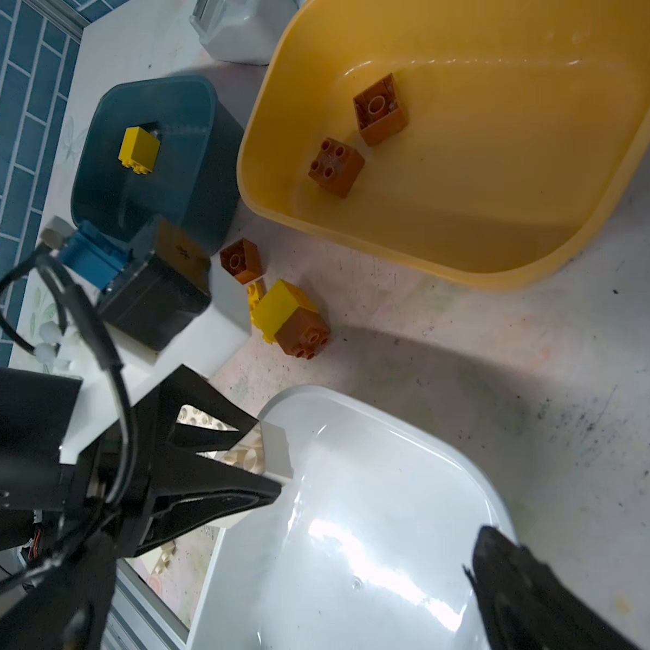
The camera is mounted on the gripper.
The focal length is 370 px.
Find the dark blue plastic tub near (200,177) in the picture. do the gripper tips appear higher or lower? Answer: lower
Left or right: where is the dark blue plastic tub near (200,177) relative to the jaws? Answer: left
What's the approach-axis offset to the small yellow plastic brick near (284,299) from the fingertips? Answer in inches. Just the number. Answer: 8.4
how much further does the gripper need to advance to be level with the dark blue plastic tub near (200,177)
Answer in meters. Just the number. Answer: 0.289
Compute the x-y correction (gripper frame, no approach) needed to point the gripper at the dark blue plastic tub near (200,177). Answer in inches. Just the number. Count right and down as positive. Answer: (-2.8, -2.4)
